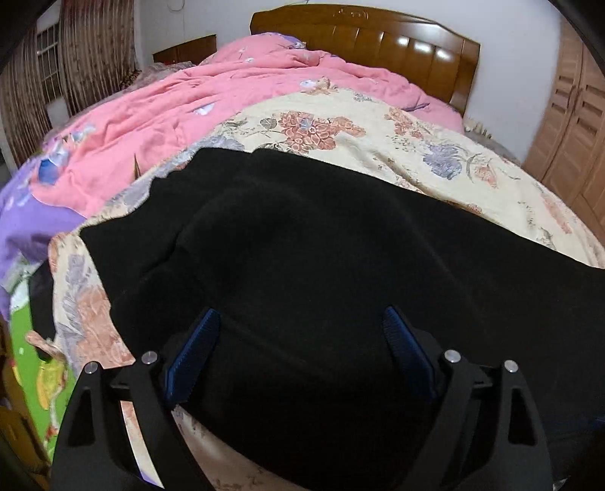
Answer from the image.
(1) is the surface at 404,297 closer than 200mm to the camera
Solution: yes
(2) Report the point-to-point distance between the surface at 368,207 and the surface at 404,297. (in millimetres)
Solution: 58mm
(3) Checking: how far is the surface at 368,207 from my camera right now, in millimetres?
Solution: 137mm
